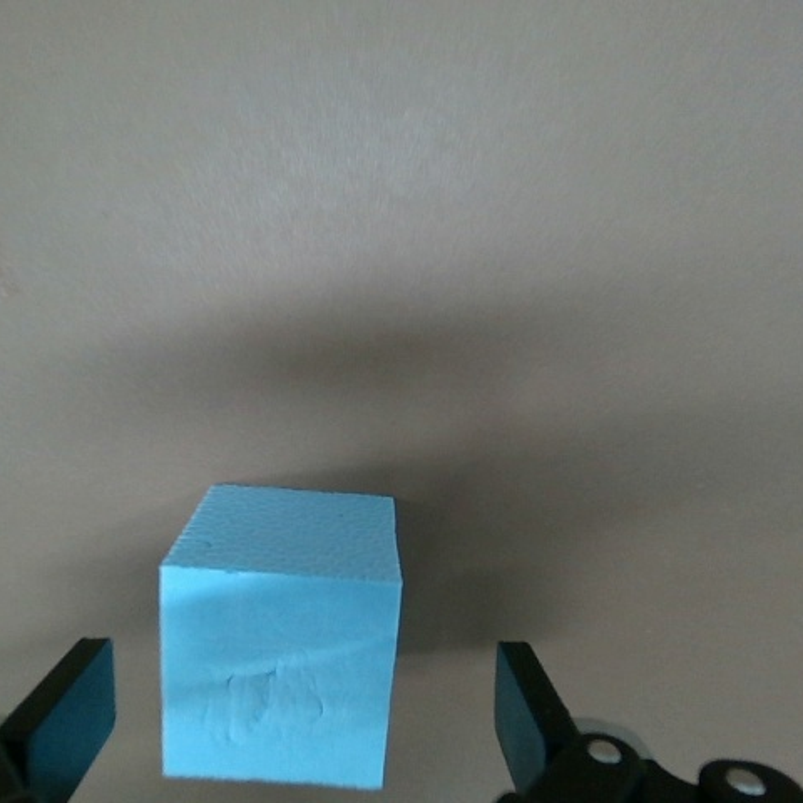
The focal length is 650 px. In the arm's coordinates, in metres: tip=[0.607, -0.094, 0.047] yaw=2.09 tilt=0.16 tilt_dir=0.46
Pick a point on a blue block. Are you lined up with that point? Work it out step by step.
Blue block: at (281, 581)
Going straight down, the gripper lands at: (307, 653)
Gap right in the image ≈ -0.004 m
Gap up in the image ≈ 0.028 m
Image right, in the arm's axes = (cos(yaw), sin(yaw)) = (cos(2.09), sin(2.09)) = (-0.496, 0.868)
Image up, in the arm's axes = (-sin(yaw), cos(yaw)) = (-0.868, -0.496)
Move = gap right × image right + gap up × image up = -0.004 × (-0.496, 0.868) + 0.028 × (-0.868, -0.496) = (-0.022, -0.017) m
Target = tip + move = (0.607, -0.094) + (-0.022, -0.017) = (0.585, -0.111) m
Distance to move = √((-0.022)² + (-0.017)²) = 0.028 m
Lined up (within 0.02 m)? 0.028 ≥ 0.02, so no
